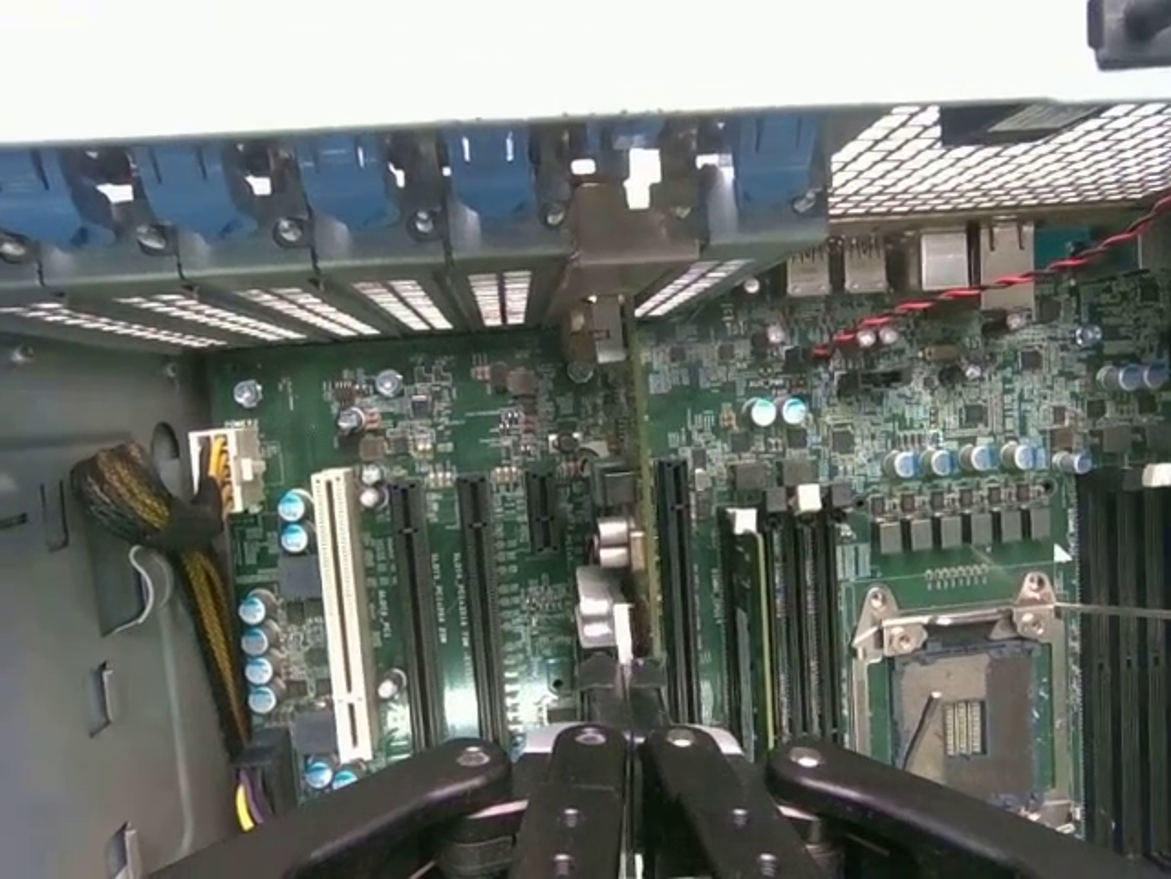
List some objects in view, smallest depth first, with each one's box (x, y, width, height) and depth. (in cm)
- black yellow cable bundle: [71, 438, 180, 320]; 14.9 cm
- green motherboard: [210, 273, 961, 558]; 23.6 cm

